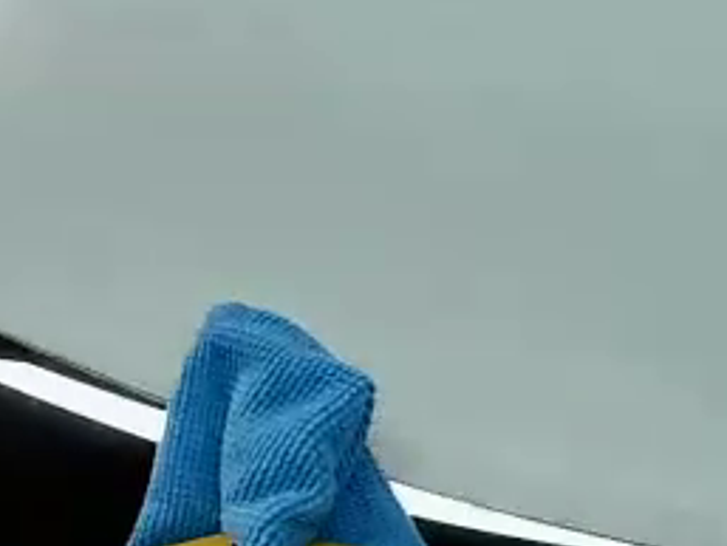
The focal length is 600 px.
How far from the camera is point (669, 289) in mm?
169

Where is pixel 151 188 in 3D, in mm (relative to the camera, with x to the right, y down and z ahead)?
(-67, -28, 181)

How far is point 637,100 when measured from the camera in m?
0.206

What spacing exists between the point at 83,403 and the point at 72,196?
0.075m

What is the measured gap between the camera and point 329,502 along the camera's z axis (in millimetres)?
105

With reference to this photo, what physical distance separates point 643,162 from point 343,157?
10.6cm

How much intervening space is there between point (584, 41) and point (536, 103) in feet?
0.160

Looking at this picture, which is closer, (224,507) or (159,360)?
(224,507)

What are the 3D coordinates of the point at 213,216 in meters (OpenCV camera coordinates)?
(-0.045, -0.017, 0.176)

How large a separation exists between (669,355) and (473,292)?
63 mm

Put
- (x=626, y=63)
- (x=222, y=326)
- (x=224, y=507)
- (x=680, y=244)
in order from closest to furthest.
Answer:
(x=224, y=507) → (x=222, y=326) → (x=680, y=244) → (x=626, y=63)

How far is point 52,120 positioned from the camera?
0.196 meters

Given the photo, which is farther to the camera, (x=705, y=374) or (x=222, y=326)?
(x=705, y=374)

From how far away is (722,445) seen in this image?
5.75 inches

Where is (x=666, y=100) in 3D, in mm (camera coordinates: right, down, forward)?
(122, -66, 207)

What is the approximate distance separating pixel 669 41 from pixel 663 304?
0.433 ft

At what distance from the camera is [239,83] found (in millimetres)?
203

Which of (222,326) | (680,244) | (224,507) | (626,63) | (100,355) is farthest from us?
(626,63)

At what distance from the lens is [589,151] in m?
0.192

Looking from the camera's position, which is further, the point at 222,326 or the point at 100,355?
the point at 100,355

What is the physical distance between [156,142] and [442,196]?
9.6 centimetres

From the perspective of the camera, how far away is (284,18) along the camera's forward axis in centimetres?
22.2

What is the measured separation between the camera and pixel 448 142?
0.191 meters
